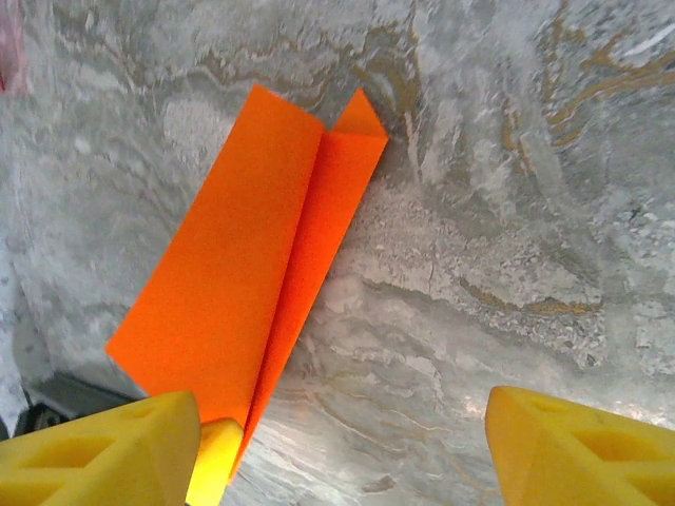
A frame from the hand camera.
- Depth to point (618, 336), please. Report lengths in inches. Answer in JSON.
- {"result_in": 4.3}
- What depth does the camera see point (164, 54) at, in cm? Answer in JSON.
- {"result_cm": 21.6}
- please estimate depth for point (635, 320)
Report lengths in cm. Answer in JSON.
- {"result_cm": 10.5}
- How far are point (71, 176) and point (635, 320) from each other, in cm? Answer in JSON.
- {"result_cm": 41.1}
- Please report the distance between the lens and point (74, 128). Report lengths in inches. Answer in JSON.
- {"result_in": 12.8}
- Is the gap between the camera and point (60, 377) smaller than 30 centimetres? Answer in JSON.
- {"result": false}
